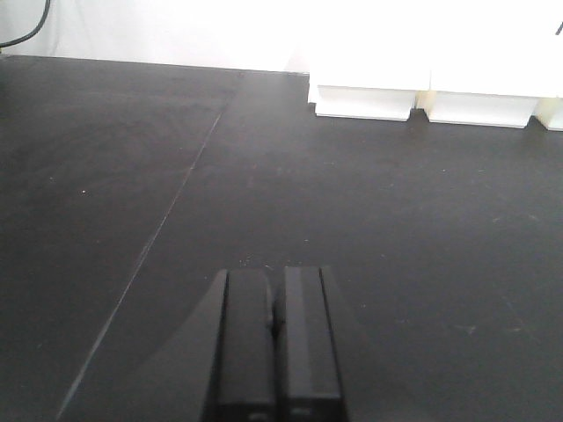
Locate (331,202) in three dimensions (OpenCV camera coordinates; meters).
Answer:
(0.056, 0.012, 0.426)

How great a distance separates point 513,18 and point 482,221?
0.470m

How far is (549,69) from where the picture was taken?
55.4 centimetres

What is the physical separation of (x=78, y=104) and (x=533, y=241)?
0.580m

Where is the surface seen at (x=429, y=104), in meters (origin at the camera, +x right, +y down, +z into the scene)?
(0.215, -0.118, 0.605)

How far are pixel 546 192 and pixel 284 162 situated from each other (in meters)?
0.277

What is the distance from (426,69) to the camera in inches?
22.51

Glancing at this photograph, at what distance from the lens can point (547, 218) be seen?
419mm

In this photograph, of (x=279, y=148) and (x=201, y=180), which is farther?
(x=279, y=148)

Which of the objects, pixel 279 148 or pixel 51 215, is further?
pixel 279 148

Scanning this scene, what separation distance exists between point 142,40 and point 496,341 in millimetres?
731

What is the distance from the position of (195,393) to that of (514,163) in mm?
535

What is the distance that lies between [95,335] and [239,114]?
388mm

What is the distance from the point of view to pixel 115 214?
0.396 metres

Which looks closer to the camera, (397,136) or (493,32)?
(397,136)

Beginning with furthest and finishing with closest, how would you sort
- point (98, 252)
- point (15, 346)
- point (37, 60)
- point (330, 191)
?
point (37, 60) > point (330, 191) > point (98, 252) > point (15, 346)

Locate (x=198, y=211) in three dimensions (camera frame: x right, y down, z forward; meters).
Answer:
(-0.070, 0.020, 0.406)

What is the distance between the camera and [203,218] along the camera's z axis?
1.303 ft

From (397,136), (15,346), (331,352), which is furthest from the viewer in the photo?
(397,136)

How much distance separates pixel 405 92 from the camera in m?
0.576

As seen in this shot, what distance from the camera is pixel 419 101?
62.9 centimetres

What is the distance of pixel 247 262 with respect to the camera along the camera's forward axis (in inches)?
13.72

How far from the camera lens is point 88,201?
0.412 metres
